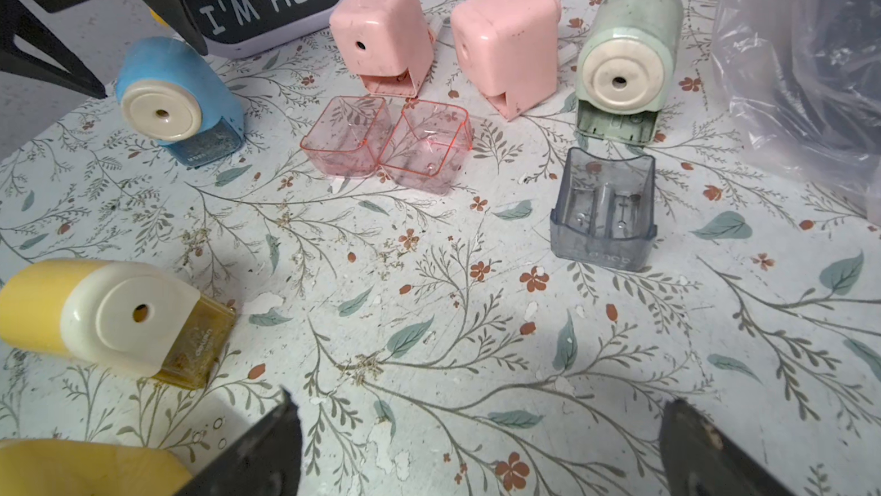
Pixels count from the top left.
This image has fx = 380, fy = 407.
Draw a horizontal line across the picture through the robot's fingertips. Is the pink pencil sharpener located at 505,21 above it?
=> Yes.
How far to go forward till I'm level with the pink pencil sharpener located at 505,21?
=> 21.8 centimeters.
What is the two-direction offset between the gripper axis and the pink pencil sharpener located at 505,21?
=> Right: 1.2 centimeters / up: 8.2 centimeters.
